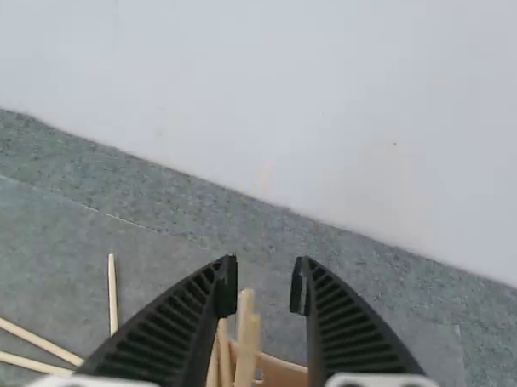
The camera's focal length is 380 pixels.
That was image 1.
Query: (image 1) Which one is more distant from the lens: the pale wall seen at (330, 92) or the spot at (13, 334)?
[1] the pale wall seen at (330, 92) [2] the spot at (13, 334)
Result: 1
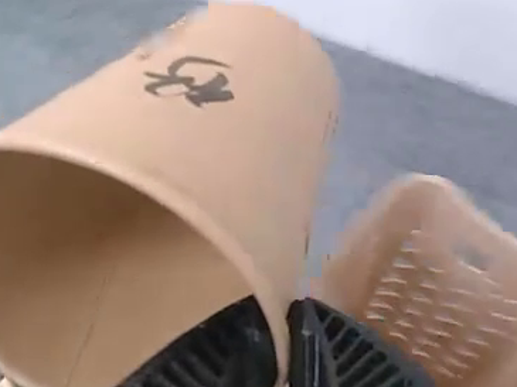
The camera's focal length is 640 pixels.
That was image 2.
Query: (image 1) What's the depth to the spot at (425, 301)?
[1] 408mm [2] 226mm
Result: 1
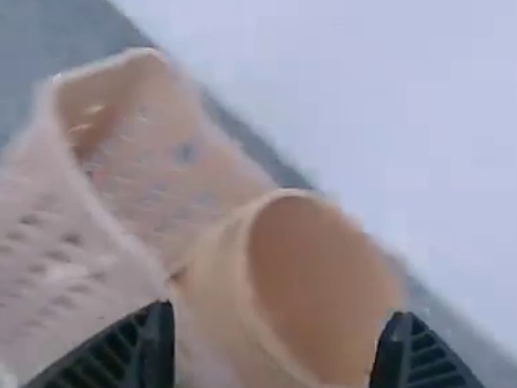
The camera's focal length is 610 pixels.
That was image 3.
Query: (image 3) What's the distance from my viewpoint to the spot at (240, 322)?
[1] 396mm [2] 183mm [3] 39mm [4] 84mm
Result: 2
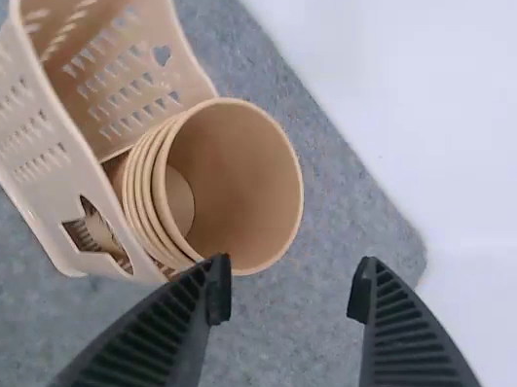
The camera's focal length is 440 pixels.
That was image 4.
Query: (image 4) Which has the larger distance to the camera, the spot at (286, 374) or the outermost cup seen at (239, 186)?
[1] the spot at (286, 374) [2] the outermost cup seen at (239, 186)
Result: 1
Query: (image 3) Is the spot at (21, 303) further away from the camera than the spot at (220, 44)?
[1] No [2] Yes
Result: 1
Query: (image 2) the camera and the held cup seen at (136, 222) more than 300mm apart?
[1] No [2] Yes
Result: 1
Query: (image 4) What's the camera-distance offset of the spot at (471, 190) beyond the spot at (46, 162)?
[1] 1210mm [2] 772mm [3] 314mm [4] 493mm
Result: 3
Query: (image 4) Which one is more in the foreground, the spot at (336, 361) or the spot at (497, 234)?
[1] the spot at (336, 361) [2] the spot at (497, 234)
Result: 1
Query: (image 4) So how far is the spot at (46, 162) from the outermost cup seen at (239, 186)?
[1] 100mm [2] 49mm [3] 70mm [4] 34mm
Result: 1
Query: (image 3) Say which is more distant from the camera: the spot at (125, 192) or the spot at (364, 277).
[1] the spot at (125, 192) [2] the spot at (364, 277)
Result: 1
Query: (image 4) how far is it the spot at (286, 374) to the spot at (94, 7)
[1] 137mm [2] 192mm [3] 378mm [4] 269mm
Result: 3
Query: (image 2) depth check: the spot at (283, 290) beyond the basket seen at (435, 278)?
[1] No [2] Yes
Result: 1
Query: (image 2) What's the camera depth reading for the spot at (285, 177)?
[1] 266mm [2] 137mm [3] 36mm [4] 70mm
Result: 2
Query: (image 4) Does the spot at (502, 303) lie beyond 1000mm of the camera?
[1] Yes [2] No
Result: 2
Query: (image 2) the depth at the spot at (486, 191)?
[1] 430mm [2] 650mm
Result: 1
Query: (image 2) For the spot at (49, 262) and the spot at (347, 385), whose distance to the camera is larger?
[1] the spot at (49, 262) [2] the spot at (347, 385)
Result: 1
